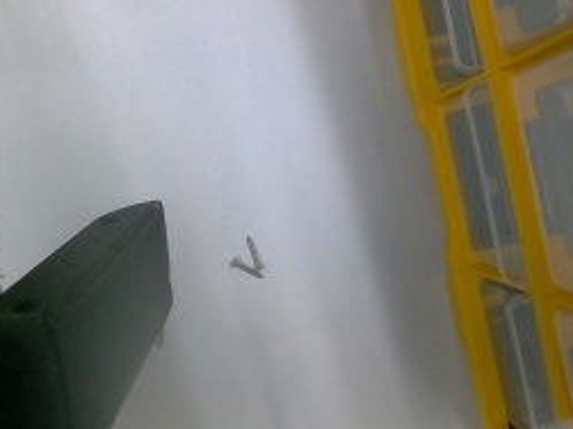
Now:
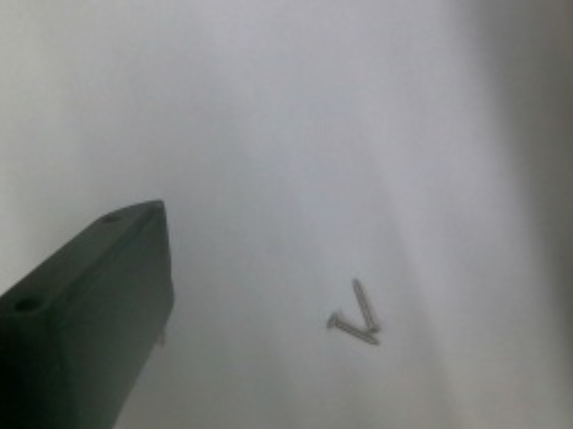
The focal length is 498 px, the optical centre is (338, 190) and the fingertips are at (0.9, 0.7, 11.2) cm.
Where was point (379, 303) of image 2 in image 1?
[263, 252]
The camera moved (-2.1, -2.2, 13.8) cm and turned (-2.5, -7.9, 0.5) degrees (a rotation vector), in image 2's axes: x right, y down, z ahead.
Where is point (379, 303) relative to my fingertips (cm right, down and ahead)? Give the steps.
In image 1: (263, 252)
Lens distortion: small
Without the rotation = (263, 252) rotated by (2.5, 7.9, -0.5) degrees = (333, 230)
Disparity in y = 230 − 303 = -73 px
Pixels from centre = 230 − 190 = 40 px
Depth = (focal length × move down − pixels from centre × move ahead) ÷ disparity = (498 × (-2.2) − 40 × 13.8) ÷ (-73) = (-1095.6 − 552) ÷ (-73) = -1647.6 ÷ (-73) = 22.6 cm
Right of the camera = (x − centre x) × depth ÷ focal length = (379 − 338) × 22.6 ÷ 498 = 1.9 cm
Down from the camera = (y − centre y) × depth ÷ focal length = (303 − 190) × 22.6 ÷ 498 = 5.1 cm
Offset = (right, down, depth) − fingertips = (1.9, 5.1, 22.6) − (0.9, 0.7, 11.2) = (1.0, 4.4, 11.4) cm
Would the fingertips close on that exact spot? no
